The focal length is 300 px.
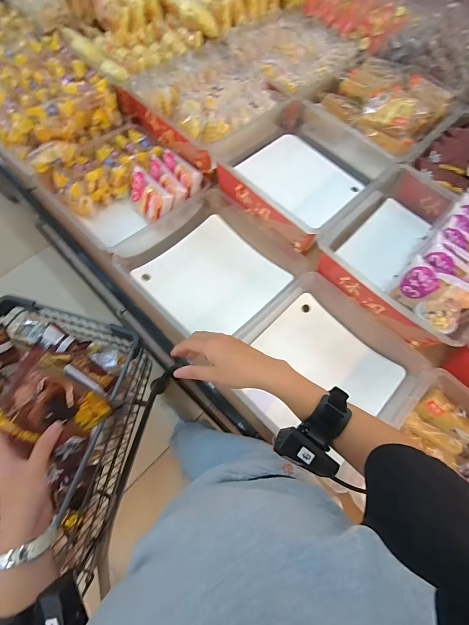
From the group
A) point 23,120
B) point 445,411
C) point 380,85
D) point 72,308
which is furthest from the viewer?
point 72,308

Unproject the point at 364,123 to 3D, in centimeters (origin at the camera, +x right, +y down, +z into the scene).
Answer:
(30.6, -44.6, 71.8)

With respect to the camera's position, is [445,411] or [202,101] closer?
[445,411]

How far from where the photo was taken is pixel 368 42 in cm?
80.6

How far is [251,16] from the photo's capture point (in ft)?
2.821

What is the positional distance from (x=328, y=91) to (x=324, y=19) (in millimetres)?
258

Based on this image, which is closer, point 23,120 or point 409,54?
point 23,120

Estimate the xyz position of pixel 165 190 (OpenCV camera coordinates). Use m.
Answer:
(-0.157, -0.276, 0.688)

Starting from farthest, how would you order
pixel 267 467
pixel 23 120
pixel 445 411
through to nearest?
pixel 23 120 > pixel 445 411 > pixel 267 467

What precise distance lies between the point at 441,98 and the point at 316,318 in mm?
636

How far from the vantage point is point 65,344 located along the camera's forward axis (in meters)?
0.707

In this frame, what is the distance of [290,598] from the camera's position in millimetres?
158

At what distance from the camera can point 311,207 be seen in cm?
73.9

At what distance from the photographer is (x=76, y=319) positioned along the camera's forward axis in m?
0.746

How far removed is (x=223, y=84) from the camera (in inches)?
28.97

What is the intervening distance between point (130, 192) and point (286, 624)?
801 mm

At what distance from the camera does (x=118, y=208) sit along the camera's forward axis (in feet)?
2.519

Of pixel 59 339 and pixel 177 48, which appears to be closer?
pixel 59 339

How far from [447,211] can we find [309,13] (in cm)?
76.5

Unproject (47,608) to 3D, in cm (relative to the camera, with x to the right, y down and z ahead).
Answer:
(-18.0, 28.5, 29.3)

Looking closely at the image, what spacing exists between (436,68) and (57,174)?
953 mm

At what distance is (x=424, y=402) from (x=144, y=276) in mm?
618

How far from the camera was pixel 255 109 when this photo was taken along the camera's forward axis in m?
0.712
